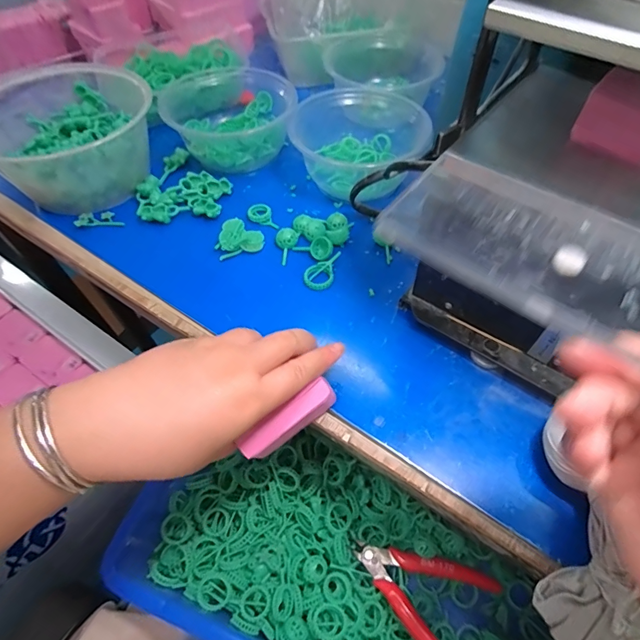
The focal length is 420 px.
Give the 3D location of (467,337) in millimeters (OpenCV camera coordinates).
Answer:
(113, 13, 308)

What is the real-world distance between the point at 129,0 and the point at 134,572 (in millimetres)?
706

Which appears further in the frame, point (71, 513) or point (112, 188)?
point (71, 513)

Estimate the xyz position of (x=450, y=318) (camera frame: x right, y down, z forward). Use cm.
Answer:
(10.3, -0.1, 31.9)

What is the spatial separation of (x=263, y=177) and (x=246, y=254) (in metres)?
0.121

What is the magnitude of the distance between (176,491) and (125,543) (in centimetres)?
5.3

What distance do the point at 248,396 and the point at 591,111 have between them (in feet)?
0.776

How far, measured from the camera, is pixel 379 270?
1.216 feet

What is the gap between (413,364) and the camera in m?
0.314

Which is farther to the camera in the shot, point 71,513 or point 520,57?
point 71,513

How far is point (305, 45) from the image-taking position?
524mm

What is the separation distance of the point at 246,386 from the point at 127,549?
21.7 cm

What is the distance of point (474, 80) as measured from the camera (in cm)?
19.8

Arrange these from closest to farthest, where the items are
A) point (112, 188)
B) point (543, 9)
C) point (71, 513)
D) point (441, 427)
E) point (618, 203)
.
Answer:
1. point (543, 9)
2. point (618, 203)
3. point (441, 427)
4. point (112, 188)
5. point (71, 513)

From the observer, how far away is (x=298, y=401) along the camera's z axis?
0.276 metres

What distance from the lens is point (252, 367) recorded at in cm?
25.0

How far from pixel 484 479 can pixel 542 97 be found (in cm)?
23.9

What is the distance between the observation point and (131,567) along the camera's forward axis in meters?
0.346

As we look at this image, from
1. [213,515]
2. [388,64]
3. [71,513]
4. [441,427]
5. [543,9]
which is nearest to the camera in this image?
[543,9]

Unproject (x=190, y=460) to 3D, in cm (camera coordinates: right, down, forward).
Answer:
(-6.9, 7.6, 22.7)

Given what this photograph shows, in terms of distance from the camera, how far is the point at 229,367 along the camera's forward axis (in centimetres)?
24.5

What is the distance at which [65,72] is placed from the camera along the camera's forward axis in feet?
1.457

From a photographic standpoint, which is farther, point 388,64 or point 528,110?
point 388,64
